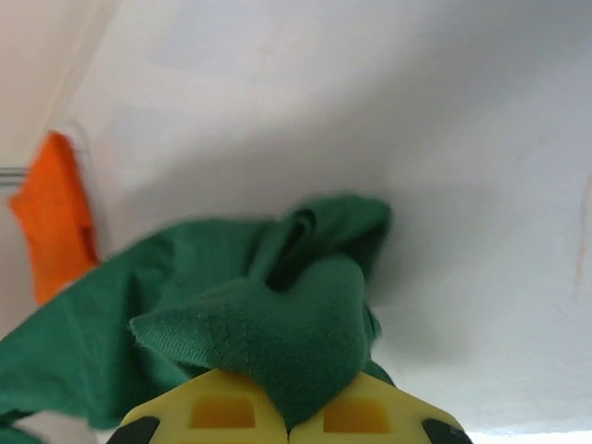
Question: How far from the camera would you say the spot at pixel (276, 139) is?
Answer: 34.3 centimetres

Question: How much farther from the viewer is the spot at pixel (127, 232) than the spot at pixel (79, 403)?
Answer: 22.2 centimetres

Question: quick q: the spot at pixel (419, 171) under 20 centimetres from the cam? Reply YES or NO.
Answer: NO

